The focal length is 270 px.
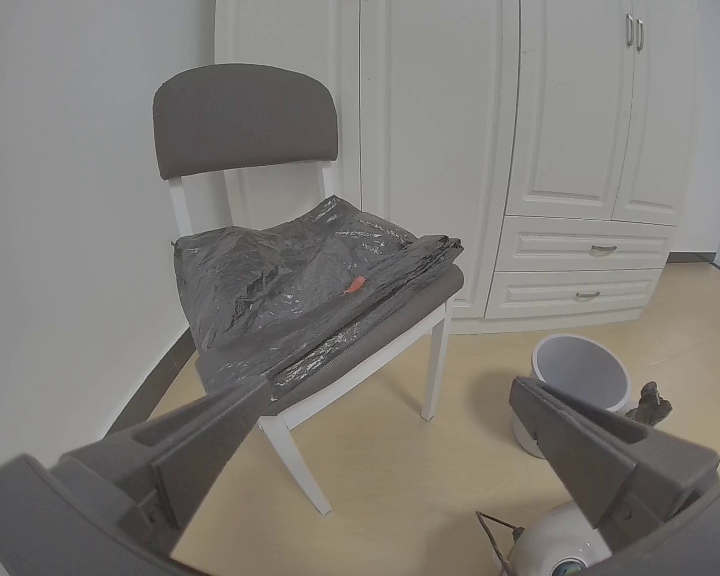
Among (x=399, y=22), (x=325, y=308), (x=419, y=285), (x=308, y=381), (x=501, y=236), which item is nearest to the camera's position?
(x=308, y=381)

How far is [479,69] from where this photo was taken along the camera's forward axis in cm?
46.2

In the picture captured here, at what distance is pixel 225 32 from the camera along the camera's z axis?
465 millimetres

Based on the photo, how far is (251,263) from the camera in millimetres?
372

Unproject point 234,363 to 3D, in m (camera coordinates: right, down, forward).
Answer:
(-0.111, 0.068, 0.224)

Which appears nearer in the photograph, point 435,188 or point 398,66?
point 398,66

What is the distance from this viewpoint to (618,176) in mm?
532

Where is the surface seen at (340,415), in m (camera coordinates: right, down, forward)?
(-0.057, 0.340, 0.688)

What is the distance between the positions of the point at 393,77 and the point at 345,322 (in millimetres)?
582

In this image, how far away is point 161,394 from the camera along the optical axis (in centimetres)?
71.9

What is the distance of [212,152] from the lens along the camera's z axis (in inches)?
16.16

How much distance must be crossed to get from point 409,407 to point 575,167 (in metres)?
0.822

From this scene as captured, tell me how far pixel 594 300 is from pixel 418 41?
1.037m

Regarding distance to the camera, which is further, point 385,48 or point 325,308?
point 385,48

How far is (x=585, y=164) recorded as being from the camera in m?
0.537

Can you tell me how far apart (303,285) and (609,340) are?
112.8cm

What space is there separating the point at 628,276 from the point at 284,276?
115.6 cm

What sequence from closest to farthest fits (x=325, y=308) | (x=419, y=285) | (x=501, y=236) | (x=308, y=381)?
(x=308, y=381) → (x=325, y=308) → (x=419, y=285) → (x=501, y=236)

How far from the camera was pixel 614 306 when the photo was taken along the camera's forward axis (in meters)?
0.775

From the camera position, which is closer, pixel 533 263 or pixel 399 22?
pixel 399 22

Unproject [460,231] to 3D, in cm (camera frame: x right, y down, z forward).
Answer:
(28.3, -15.7, 70.2)

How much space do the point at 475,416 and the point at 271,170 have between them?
33.82 inches

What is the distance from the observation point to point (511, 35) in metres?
0.399
